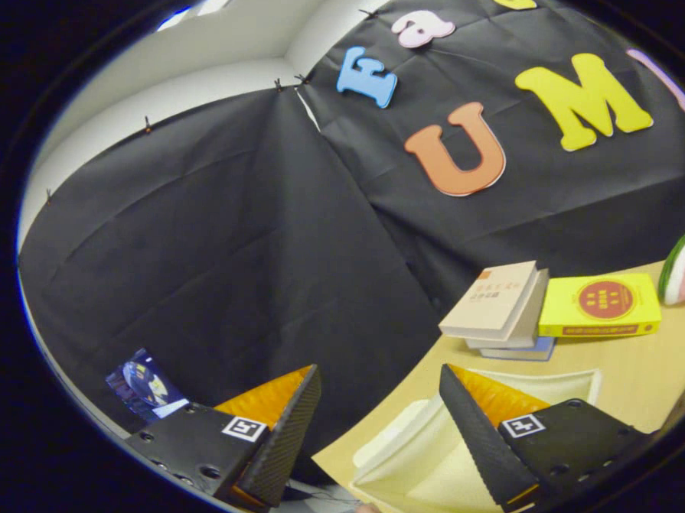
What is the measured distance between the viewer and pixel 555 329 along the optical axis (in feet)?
1.039

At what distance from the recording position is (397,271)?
97.6 centimetres

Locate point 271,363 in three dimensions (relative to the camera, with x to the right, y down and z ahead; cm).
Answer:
(-28.3, 45.0, 81.6)

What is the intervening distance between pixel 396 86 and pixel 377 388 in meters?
1.374

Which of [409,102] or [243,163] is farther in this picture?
[243,163]

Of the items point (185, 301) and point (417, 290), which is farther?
point (417, 290)

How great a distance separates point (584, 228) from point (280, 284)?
1041mm

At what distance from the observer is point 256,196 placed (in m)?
0.908

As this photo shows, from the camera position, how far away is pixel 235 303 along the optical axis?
82.6cm

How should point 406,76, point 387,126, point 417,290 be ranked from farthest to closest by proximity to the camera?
point 417,290 > point 387,126 > point 406,76

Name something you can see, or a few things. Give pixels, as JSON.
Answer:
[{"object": "yellow box-like book", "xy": [601, 306]}, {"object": "flat cream panel", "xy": [555, 383]}, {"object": "worktop", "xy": [662, 376]}, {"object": "pale cream storage box", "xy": [425, 469]}]

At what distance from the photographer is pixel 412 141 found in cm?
78.5

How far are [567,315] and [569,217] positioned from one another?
39.6 centimetres

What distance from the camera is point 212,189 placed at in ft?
2.797

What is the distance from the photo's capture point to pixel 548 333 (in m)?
0.331

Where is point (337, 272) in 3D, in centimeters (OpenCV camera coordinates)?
(-2.1, 6.9, 93.3)

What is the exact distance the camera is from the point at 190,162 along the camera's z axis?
817 mm

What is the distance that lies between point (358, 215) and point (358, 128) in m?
0.453
